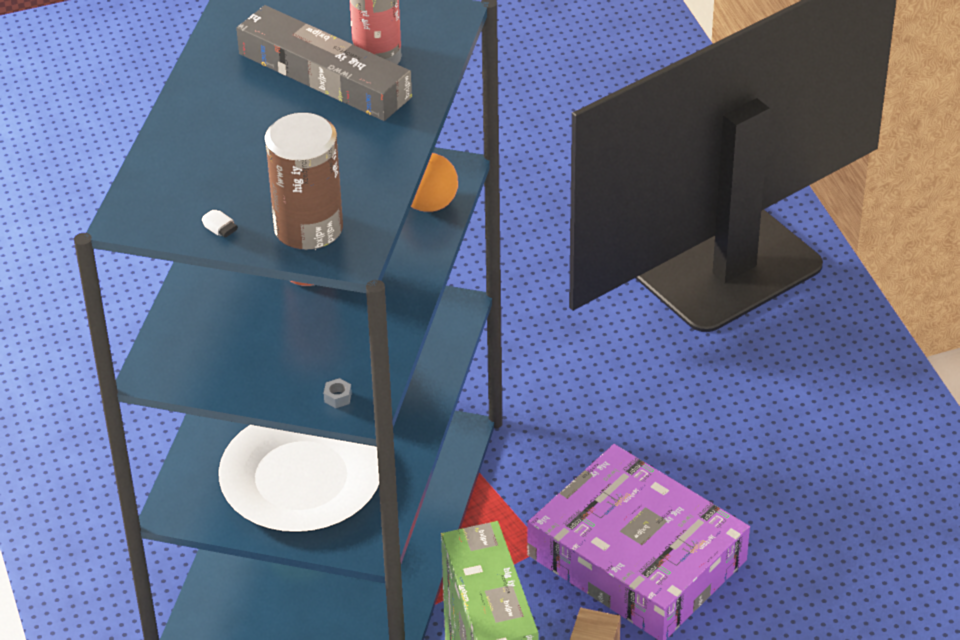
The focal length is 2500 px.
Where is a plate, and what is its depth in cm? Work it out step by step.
Position in the image: (296, 478)
Endpoints: (219, 469), (371, 495)
Span in the image = sqrt((371 - 219)^2 + (495 - 469)^2) = 154 px
True span: about 17.2 cm
Depth = focal length * true span / span in the image = 2500 * 17.2 / 154 = 279.2 cm
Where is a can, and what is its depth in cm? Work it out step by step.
Position in the image: (304, 181)
Endpoints: (299, 113), (309, 249)
Span in the image = sqrt((309 - 299)^2 + (249 - 113)^2) = 136 px
True span: about 13.3 cm
Depth = focal length * true span / span in the image = 2500 * 13.3 / 136 = 244.5 cm
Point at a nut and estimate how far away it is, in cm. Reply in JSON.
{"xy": [335, 388], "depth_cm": 255.2}
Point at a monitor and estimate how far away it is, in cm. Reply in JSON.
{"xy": [724, 160], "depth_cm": 315.3}
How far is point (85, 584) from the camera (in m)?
2.95
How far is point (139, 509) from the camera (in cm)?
303.2
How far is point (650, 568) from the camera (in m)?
2.87
